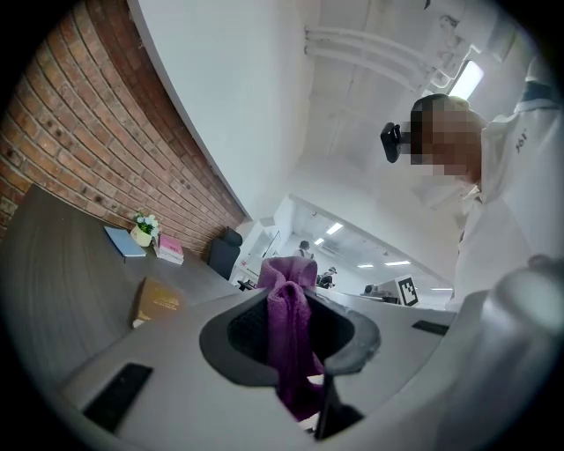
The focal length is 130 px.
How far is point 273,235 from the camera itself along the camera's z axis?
3.092 metres

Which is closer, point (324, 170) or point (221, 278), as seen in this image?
point (221, 278)

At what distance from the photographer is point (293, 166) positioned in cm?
224.5

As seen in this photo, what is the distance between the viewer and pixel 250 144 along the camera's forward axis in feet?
3.294

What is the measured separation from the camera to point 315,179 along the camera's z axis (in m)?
2.188

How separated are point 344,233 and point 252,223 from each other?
3342mm

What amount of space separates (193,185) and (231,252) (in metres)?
0.947

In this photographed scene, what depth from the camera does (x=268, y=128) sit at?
3.562 feet

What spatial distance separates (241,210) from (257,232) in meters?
0.499

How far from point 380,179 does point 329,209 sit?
128.4cm

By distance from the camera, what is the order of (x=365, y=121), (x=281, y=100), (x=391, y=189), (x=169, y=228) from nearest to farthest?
1. (x=169, y=228)
2. (x=281, y=100)
3. (x=365, y=121)
4. (x=391, y=189)

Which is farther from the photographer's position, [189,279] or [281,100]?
[281,100]

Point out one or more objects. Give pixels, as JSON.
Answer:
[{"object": "cloth", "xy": [291, 339]}, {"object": "brown book", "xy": [156, 300]}]

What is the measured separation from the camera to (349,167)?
2.250 meters

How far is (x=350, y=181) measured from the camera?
7.116 ft

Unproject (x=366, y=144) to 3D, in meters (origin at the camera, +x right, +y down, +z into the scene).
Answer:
(1.262, -1.227, 1.701)

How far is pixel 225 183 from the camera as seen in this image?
3.472ft

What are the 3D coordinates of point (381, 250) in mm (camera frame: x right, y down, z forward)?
(3106, 896, 3709)
